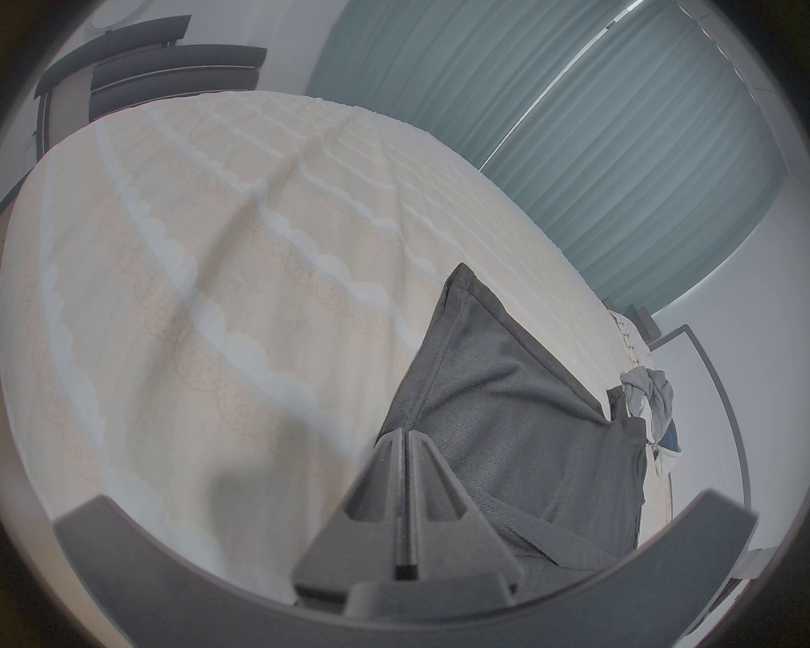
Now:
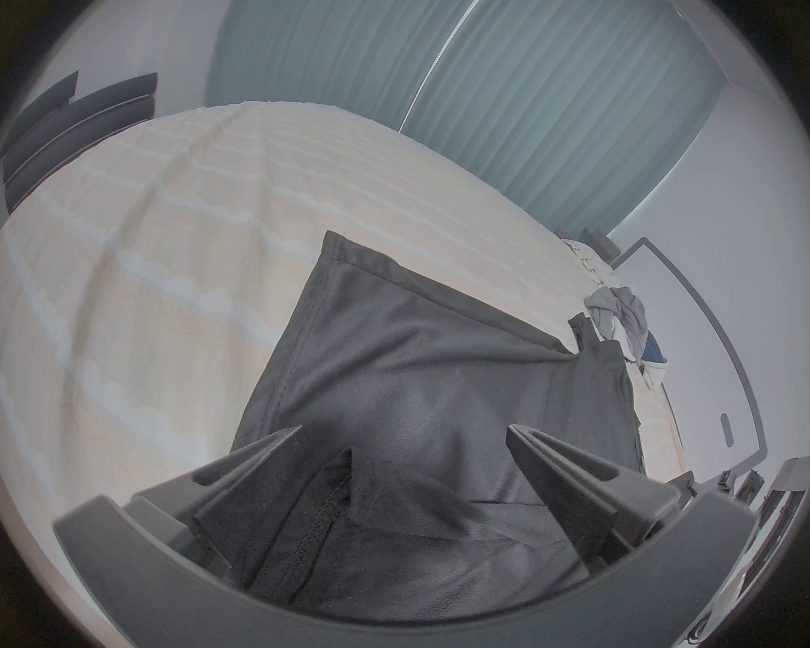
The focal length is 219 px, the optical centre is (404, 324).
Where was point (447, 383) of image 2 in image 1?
[529, 417]
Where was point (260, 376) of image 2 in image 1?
[405, 373]
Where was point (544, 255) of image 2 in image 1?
[594, 323]
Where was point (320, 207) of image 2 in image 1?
[440, 235]
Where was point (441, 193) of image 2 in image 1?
[520, 244]
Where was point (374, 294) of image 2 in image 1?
[488, 328]
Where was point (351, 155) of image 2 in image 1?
[453, 189]
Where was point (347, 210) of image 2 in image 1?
[459, 244]
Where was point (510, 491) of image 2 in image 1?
[556, 516]
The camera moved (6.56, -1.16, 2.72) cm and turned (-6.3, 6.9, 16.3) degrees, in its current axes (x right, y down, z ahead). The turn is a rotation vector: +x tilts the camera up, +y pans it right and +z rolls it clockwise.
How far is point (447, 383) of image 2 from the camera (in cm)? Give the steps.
Same point in image 1: (529, 417)
Lens distortion: too large to triangulate
Estimated depth ≈ 14.2 cm
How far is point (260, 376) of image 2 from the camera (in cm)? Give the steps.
Same point in image 1: (405, 373)
Lens distortion: too large to triangulate
Estimated depth ≈ 9.9 cm
